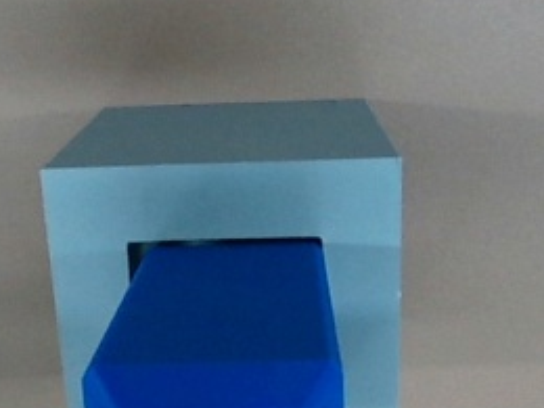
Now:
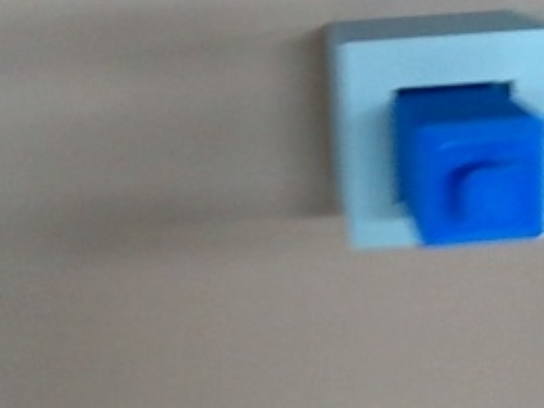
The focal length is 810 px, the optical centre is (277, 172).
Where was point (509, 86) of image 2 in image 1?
[321, 242]
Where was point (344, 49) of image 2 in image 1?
[50, 177]
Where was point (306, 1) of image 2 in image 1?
[70, 77]
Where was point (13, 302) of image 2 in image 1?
out of view
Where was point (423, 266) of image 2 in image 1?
out of view
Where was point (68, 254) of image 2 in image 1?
out of view
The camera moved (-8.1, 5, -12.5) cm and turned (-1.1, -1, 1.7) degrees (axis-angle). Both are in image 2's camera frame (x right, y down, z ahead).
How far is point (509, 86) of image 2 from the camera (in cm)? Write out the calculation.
Match in image 1: (321, 242)
Lens distortion: small
Corrected for the turn = (321, 242) rotated by (1.1, 1, -1.7) degrees = (337, 225)
Shift in x = 337 - 509 = -172 px
Pixels from centre = 337 - 277 = 60 px
Depth = (focal length * move right - pixels from centre * move ahead) / shift = (810 * (-8.1) - 60 * (-12.5)) / (-172) = (-6561 - (-750)) / (-172) = -5811 / (-172) = 33.8 cm
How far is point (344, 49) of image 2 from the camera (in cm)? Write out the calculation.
Match in image 1: (50, 177)
Lens distortion: small
Corrected for the turn = (50, 177) rotated by (1.1, 1, -1.7) degrees = (65, 168)
Shift in x = 65 - 344 = -279 px
Pixels from centre = 65 - 277 = -212 px
Depth = (focal length * move right - pixels from centre * move ahead) / shift = (810 * (-8.1) - (-212) * (-12.5)) / (-279) = (-6561 - 2650) / (-279) = -9211 / (-279) = 33.0 cm
